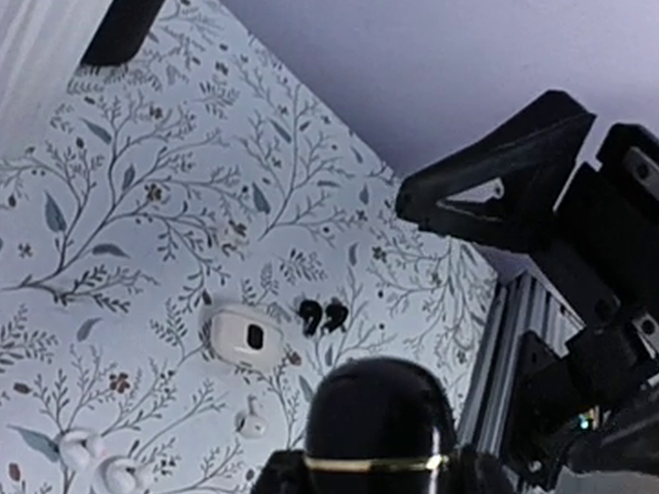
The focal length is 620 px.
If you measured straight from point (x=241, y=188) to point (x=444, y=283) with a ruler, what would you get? 243 mm
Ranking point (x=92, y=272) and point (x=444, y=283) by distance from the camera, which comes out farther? point (x=444, y=283)
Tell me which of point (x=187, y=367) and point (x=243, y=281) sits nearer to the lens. point (x=187, y=367)
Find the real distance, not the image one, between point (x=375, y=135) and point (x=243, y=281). 352 mm
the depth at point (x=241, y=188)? 535 mm
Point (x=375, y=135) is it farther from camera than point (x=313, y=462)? yes
